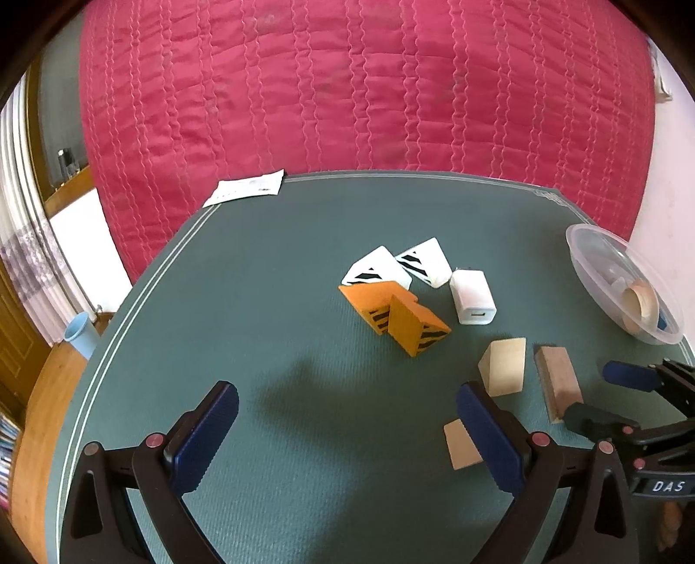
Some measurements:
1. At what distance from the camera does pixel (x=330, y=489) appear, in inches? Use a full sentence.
The camera is separated from pixel (x=330, y=489) by 4.8 inches.
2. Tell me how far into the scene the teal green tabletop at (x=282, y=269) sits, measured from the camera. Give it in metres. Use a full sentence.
In camera coordinates, the teal green tabletop at (x=282, y=269) has a depth of 0.262 metres.
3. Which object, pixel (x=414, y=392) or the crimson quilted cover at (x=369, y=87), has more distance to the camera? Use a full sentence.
When pixel (x=414, y=392) and the crimson quilted cover at (x=369, y=87) are compared by camera distance, the farther is the crimson quilted cover at (x=369, y=87).
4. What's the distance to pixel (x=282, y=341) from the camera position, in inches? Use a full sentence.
The distance from the camera to pixel (x=282, y=341) is 7.8 inches.
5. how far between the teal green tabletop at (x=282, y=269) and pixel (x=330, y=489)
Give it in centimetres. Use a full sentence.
The straight-line distance between the teal green tabletop at (x=282, y=269) and pixel (x=330, y=489) is 20.4 centimetres.
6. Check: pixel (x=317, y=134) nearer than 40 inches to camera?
Yes.
